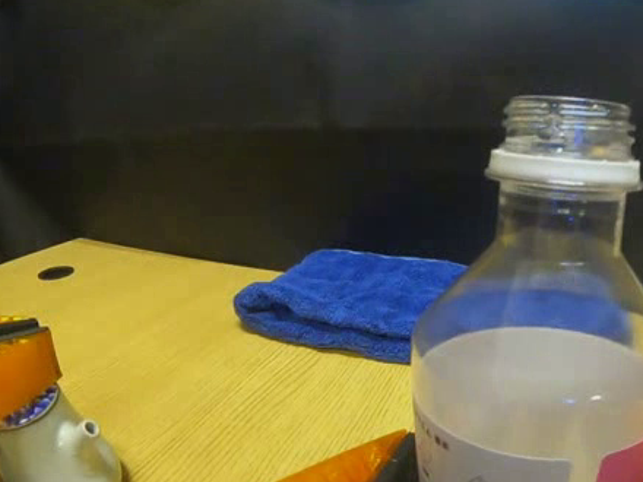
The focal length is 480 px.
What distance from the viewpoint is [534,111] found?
0.283ft

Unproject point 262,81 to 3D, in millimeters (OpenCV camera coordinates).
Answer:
(-80, -195, 496)

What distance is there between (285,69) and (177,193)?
228 millimetres

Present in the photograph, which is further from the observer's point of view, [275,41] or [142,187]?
[142,187]

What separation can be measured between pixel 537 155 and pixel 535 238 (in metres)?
0.02

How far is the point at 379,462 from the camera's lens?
12.7 centimetres

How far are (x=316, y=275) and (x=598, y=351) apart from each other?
377mm

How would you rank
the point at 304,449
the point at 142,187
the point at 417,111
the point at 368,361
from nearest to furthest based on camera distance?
the point at 304,449 < the point at 368,361 < the point at 417,111 < the point at 142,187

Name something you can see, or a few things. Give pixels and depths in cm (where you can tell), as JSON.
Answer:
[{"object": "pale wooden table", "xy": [206, 389], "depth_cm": 31.4}, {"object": "white teapot", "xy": [57, 462]}, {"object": "water bottle", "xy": [545, 389]}]

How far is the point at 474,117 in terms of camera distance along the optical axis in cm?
41.4

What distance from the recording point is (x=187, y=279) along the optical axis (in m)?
0.55

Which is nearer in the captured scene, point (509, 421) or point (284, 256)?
point (509, 421)

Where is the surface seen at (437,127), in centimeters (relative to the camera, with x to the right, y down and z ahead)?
(10.8, -12.6, 43.1)

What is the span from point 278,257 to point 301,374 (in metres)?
0.25

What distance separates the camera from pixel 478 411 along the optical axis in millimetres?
84

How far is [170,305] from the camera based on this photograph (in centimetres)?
46.7

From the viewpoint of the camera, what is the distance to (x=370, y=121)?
457 millimetres

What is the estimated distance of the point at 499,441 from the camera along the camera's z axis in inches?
3.19
